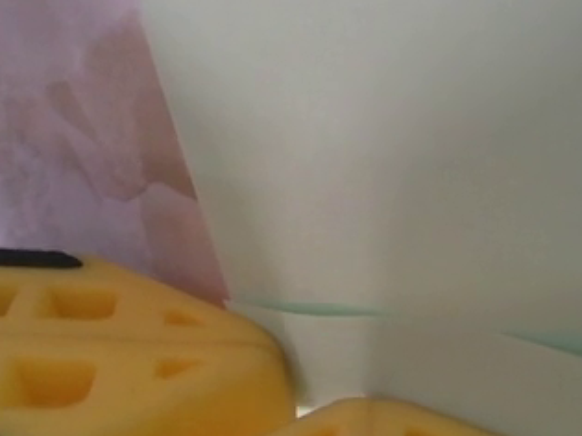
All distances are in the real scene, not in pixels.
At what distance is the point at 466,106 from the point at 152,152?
5.6cm

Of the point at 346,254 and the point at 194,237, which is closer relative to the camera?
the point at 346,254

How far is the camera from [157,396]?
0.280 feet

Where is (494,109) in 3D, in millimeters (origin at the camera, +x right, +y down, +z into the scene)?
(18, -10, 63)

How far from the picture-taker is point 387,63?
70mm

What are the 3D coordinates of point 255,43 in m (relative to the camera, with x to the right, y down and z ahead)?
(-0.004, -0.020, 0.083)

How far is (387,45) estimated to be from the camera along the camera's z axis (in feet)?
0.23

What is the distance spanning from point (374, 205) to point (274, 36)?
0.02 meters

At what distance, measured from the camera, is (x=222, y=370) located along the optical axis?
0.299ft

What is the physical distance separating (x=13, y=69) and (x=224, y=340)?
0.07 m

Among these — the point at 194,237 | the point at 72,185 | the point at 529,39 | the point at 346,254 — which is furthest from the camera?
the point at 72,185

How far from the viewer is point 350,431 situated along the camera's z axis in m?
0.08

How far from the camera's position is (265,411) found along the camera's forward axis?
94 mm

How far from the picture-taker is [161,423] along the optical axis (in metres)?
0.08

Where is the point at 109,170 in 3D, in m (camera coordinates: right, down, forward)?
(-0.028, -0.008, 0.119)

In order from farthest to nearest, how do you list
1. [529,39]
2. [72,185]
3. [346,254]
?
[72,185], [346,254], [529,39]

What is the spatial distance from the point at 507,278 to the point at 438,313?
1.1 centimetres

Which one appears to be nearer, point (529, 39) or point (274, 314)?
point (529, 39)

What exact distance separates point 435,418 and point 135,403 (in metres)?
0.03

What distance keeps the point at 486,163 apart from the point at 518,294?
0.044 ft

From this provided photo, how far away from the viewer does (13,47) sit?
127 mm

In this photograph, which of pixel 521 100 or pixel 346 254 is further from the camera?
pixel 346 254

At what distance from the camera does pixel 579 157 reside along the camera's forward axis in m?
0.06
